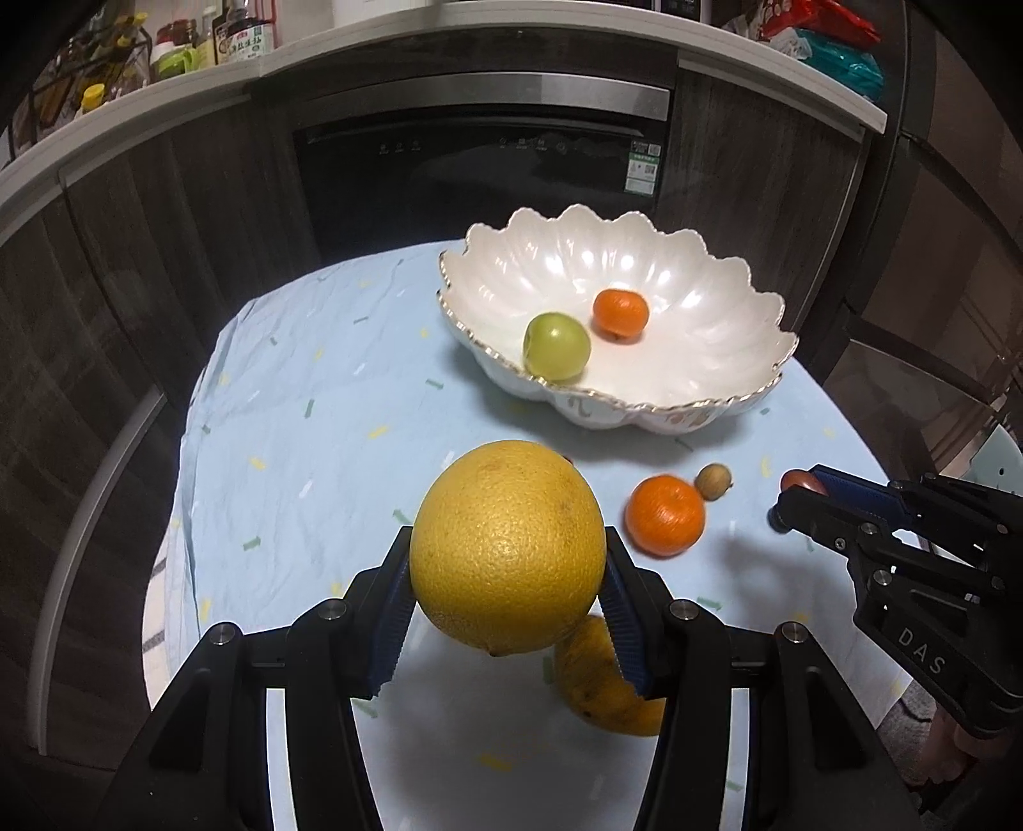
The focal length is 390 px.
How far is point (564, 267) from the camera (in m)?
0.360
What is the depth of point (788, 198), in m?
0.399
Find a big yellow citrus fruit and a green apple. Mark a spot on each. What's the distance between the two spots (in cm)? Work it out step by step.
Big yellow citrus fruit: pixel (506, 555), depth ≈ 8.1 cm
Green apple: pixel (555, 344), depth ≈ 25.1 cm
Difference across the image ≈ 9.0 cm
Depth difference = 25.1 - 8.1 = 17.0 cm
Straight-line distance = sqrt(difference across the image^2 + depth difference^2) = sqrt(9.0^2 + 17.0^2) = 19.2 cm
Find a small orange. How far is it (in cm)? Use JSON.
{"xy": [665, 514], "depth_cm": 18.9}
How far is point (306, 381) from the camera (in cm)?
28.9
